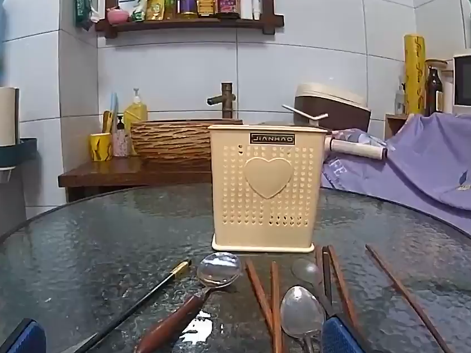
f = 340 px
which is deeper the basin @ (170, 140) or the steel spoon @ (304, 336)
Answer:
The basin is the farther one.
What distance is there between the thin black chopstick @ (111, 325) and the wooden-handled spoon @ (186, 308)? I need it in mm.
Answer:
My estimate is 67 mm.
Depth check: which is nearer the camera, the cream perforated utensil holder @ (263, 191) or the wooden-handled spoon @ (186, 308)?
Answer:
The wooden-handled spoon is in front.
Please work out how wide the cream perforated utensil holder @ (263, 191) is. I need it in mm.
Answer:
That'd be about 131 mm.
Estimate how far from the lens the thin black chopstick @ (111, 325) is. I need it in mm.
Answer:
Looks like 278 mm.
